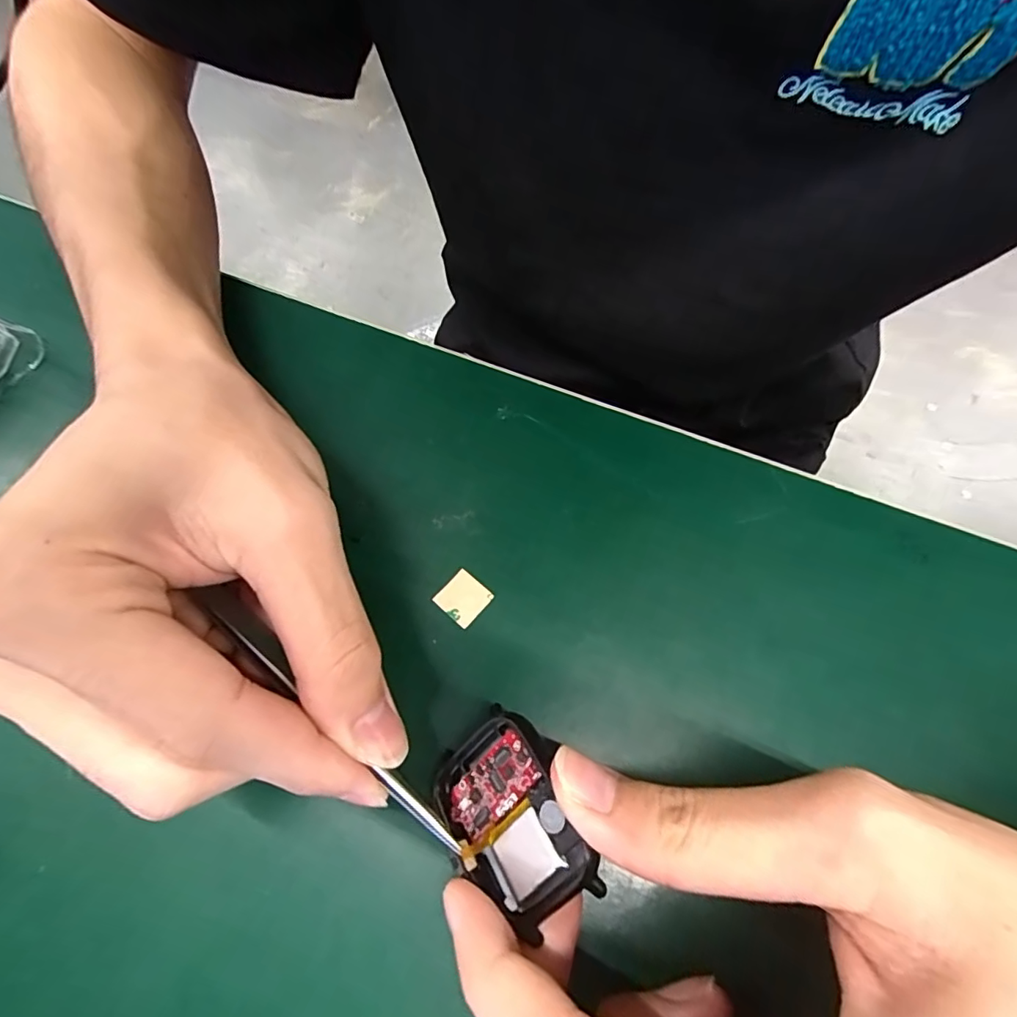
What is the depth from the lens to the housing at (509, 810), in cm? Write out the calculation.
Edges: (467, 738), (541, 944)
True size across the line of sight ≈ 5.8 cm
Apparent size = √((541 − 467)² + (944 − 738)²) = 219 px
Focal length ≈ 500 px
Distance = focal length × true size ÷ apparent size = 500 × 5.8 ÷ 219 = 13.2 cm
